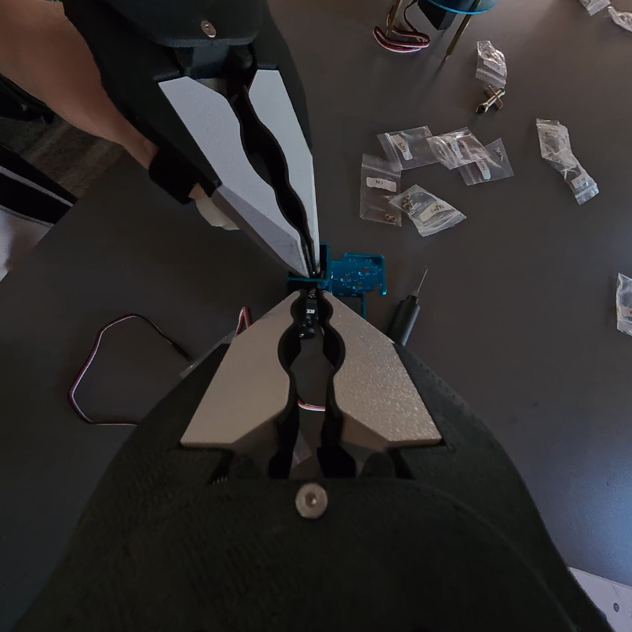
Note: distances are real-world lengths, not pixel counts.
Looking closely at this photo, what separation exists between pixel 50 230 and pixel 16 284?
4.2 centimetres

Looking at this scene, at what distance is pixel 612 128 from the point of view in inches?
12.83

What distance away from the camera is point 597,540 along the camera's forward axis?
20.5cm

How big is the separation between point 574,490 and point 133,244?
0.389 meters

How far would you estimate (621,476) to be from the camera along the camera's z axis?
221 mm

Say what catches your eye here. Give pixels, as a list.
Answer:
- black servo motor [309, 321]

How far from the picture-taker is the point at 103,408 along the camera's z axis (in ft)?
0.548

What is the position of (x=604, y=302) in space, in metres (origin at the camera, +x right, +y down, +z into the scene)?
(0.284, -0.013, 0.261)

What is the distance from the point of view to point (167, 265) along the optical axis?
0.194 metres

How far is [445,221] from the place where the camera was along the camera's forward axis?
227mm

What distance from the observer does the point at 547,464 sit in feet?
0.697

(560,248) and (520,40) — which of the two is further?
(520,40)

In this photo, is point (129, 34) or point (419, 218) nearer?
point (129, 34)

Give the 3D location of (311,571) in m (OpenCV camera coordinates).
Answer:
(-0.001, 0.040, 0.042)

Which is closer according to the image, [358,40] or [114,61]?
[114,61]

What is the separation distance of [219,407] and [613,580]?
331 mm

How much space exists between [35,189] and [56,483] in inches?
8.68

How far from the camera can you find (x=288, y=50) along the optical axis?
5.36 inches
